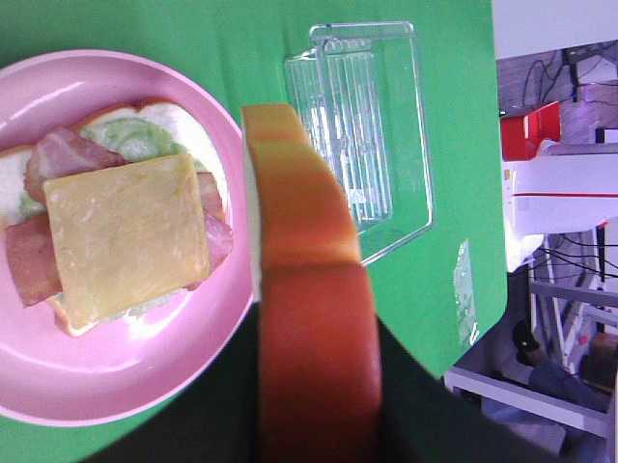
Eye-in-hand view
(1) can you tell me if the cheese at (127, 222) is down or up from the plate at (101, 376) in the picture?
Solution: up
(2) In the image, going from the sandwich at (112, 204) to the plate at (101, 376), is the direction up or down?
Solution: down
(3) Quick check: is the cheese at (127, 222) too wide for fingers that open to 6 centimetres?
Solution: yep
